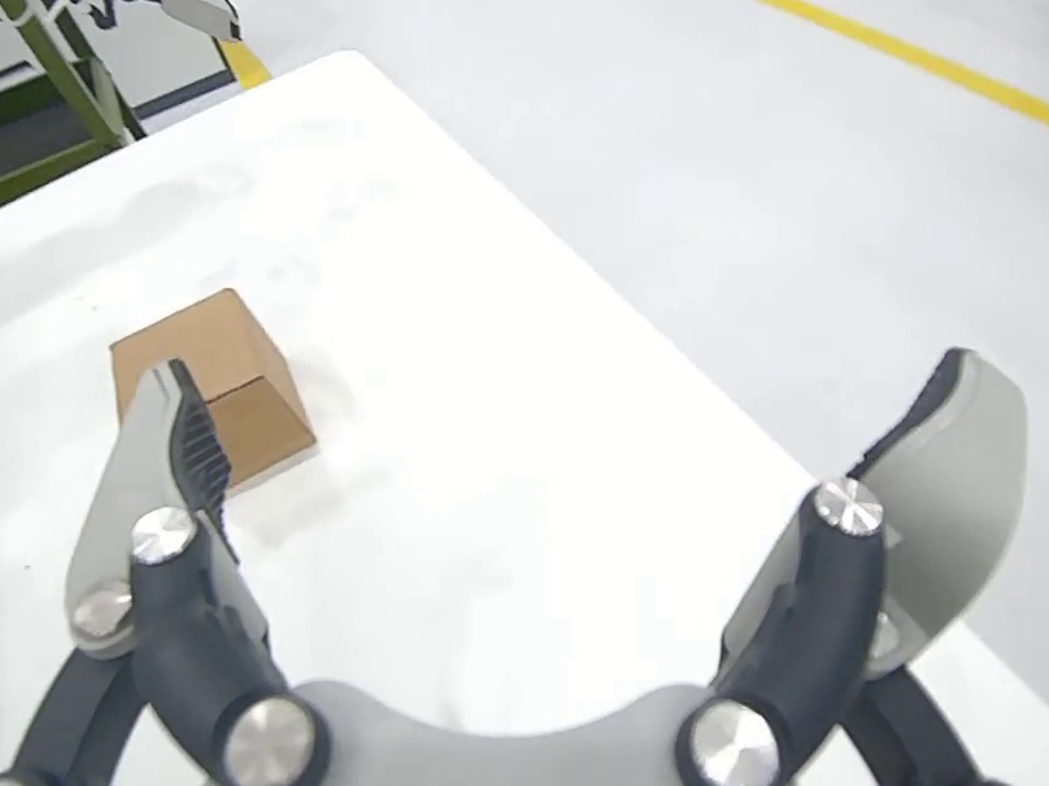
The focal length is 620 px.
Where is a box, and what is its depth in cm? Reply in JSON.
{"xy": [243, 378], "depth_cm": 34.9}
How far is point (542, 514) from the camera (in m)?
0.37
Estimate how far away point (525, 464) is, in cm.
38.7
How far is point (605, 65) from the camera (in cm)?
173.9
